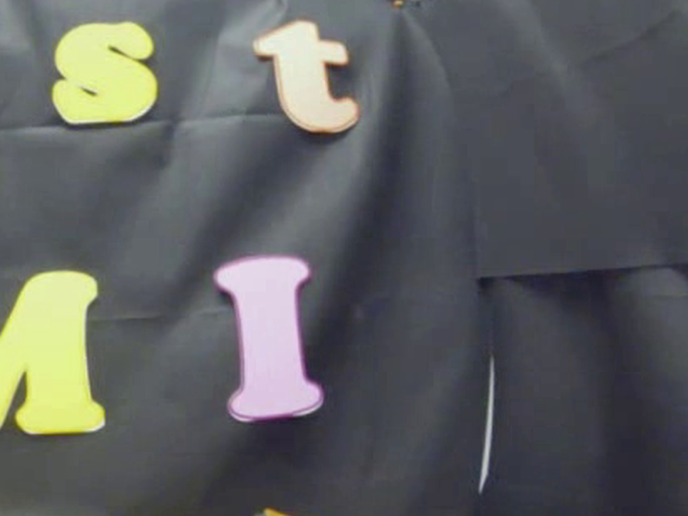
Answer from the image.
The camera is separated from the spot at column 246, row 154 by 93.3 cm.
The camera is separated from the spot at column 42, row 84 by 84.5 cm.
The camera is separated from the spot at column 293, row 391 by 85.0 cm.
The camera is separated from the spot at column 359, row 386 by 89.8 cm.
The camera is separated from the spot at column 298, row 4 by 109.5 cm.
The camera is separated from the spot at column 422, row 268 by 97.5 cm.
